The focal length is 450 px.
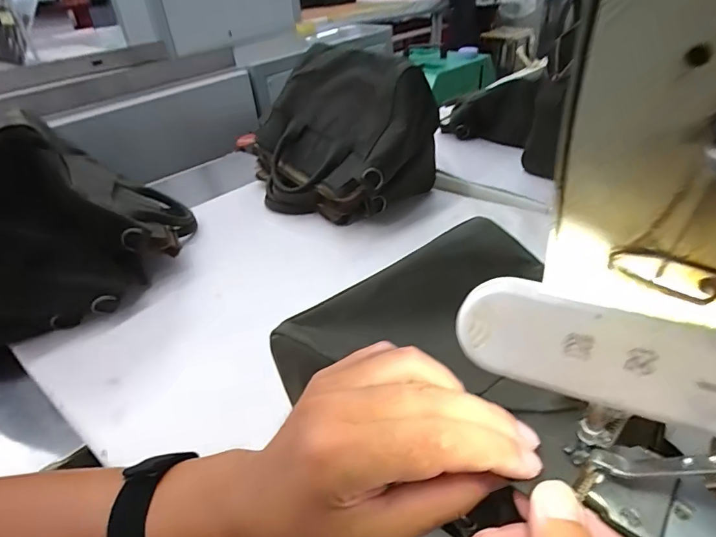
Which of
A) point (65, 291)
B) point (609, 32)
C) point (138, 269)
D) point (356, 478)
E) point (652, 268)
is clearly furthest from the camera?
point (138, 269)

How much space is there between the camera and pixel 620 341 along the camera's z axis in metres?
0.10

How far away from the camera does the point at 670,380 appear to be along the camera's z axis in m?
0.10

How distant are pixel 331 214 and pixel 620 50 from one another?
0.58m

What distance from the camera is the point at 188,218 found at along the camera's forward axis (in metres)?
0.62

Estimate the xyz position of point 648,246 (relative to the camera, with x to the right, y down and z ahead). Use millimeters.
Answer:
(72, -6, 110)

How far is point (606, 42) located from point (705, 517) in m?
0.20

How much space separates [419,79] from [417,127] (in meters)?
0.07

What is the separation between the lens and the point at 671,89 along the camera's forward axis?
83mm

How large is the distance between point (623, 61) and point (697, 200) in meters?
0.03

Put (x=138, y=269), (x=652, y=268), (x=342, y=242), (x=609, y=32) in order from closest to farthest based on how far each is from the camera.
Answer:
(x=609, y=32) → (x=652, y=268) → (x=138, y=269) → (x=342, y=242)

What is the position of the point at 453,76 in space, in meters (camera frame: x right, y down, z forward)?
(0.265, -0.532, 1.235)

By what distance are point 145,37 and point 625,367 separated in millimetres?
2086

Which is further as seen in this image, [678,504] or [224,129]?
[224,129]

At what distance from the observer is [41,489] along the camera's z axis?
256mm

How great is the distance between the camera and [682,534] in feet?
0.58

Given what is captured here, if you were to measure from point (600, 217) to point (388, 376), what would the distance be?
0.12m

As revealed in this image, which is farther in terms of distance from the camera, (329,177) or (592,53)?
(329,177)

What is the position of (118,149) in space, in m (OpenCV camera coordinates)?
(-0.650, -0.322, 1.206)

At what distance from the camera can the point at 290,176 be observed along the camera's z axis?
0.71m

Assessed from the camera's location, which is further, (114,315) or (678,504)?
(114,315)

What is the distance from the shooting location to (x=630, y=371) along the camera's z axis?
10.2cm

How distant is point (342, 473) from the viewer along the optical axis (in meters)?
0.17
